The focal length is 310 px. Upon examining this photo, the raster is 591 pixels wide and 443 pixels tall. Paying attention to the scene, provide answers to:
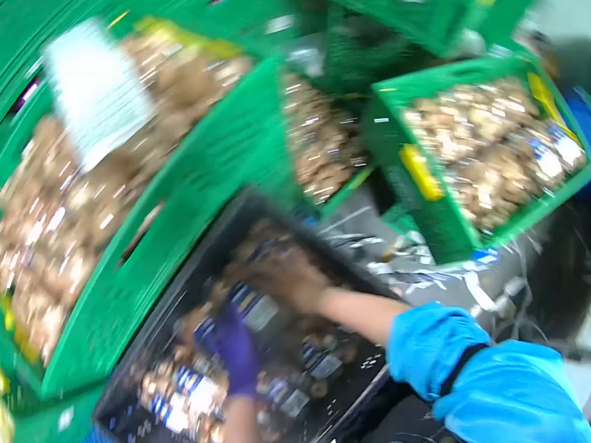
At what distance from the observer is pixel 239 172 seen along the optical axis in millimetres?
487

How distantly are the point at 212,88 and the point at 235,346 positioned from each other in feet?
1.424

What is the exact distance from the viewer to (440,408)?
0.701 ft

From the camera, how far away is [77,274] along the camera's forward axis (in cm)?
32.9

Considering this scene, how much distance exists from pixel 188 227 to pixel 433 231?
482 mm

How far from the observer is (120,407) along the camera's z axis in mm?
505

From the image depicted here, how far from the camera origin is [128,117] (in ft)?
1.159

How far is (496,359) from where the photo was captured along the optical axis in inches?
8.46

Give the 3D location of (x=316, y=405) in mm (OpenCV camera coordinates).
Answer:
(50, 391, 574)

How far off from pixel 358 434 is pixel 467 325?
0.344 metres

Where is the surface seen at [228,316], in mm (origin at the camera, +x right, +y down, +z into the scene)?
(-126, 175, 544)

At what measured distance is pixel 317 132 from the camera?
3.331 feet

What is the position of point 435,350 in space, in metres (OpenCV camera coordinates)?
(0.147, 0.127, 0.272)

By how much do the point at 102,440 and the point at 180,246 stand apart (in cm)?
132.0

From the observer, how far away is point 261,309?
0.548 m

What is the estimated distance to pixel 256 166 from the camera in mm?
523
